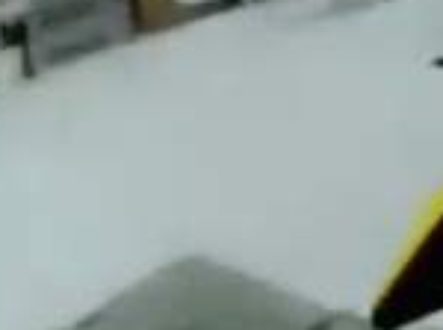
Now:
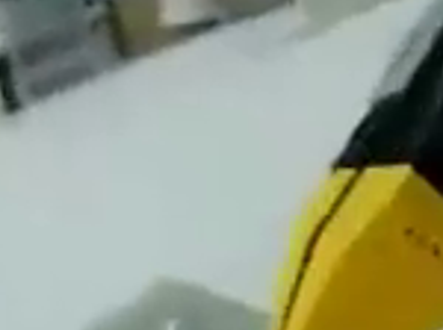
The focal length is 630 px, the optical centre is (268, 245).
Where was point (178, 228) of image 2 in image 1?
[202, 201]
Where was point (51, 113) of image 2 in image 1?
[72, 79]
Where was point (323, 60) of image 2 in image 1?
[348, 45]
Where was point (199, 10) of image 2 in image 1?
out of view
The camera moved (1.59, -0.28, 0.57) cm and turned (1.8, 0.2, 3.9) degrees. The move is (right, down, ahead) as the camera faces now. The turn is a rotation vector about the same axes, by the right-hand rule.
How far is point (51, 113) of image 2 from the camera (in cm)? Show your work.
In image 1: (72, 79)
Lens distortion: too large to triangulate
Estimated depth ≈ 109.9 cm
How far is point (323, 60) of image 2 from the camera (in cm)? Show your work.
In image 1: (348, 45)
Lens distortion: too large to triangulate
Estimated depth ≈ 99.0 cm
